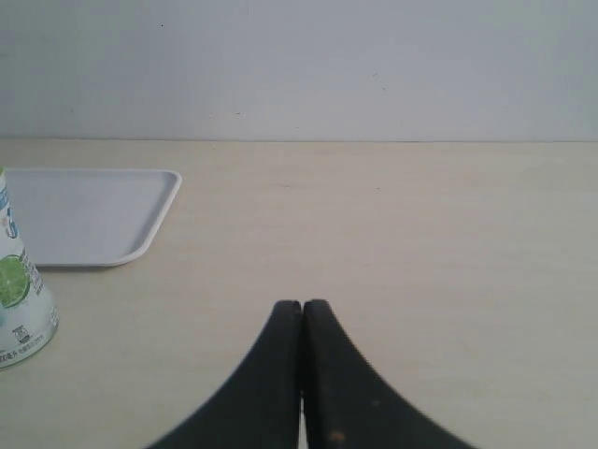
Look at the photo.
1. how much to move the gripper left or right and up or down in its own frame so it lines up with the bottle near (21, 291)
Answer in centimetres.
Left 20 cm; down 10 cm
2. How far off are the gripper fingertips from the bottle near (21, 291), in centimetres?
Around 29 cm
